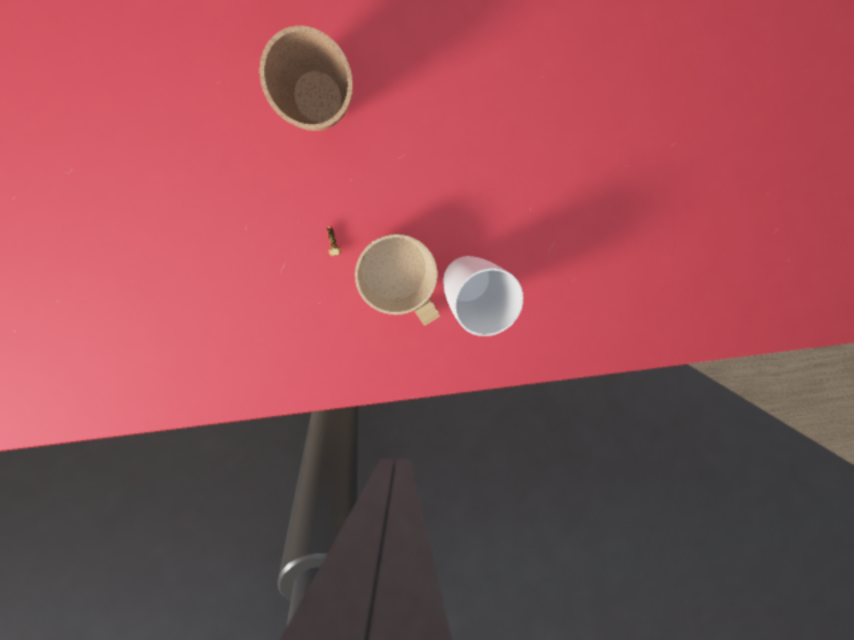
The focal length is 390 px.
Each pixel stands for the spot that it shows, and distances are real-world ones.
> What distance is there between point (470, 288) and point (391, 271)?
Roughly 7.7 centimeters.
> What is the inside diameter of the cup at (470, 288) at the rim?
Roughly 5.3 centimeters.
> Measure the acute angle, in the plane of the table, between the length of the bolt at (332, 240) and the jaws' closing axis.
Roughly 81 deg.
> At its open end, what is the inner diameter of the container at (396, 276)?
Roughly 6.4 centimeters.
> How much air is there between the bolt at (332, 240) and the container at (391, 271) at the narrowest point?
Roughly 1.7 centimeters.
